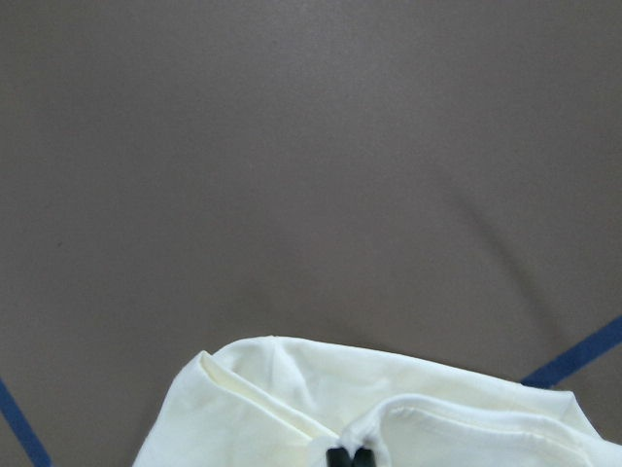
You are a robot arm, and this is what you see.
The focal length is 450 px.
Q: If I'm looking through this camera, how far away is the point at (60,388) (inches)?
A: The point at (60,388) sits about 9.3 inches away.
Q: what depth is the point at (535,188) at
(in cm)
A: 20.7 centimeters.
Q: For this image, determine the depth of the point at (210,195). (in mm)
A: Maybe 228 millimeters.
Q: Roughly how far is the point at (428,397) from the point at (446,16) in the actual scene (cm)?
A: About 17.5 centimeters apart.
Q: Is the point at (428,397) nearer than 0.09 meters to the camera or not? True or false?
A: False.
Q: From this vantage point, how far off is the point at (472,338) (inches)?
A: It's 8.2 inches away.
